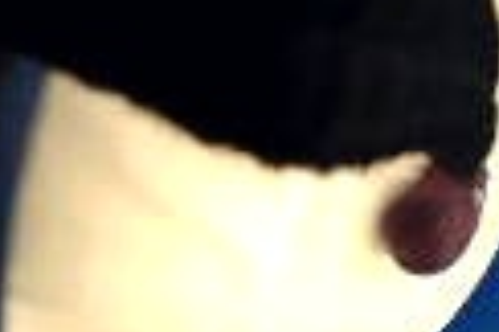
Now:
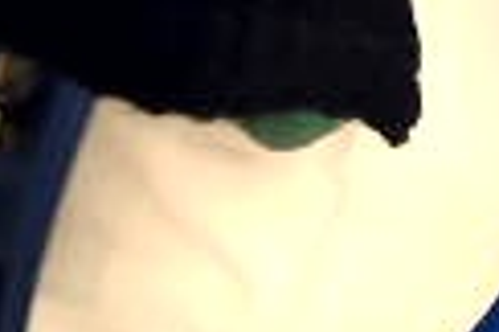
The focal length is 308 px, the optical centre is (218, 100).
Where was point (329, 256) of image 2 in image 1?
[315, 231]
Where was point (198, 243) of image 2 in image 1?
[179, 231]
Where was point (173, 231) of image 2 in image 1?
[152, 220]
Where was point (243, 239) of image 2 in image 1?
[226, 222]
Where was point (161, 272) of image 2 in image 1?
[143, 265]
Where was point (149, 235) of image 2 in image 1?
[126, 226]
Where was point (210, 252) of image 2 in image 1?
[193, 238]
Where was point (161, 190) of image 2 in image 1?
[135, 176]
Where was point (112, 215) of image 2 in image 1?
[84, 208]
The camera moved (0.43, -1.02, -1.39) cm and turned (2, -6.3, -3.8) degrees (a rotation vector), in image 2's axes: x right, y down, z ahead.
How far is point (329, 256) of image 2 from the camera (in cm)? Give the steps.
In image 1: (315, 231)
Lens distortion: too large to triangulate
Estimated depth ≈ 25.5 cm
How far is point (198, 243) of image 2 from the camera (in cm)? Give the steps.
In image 1: (179, 231)
Lens distortion: too large to triangulate
Estimated depth ≈ 23.0 cm
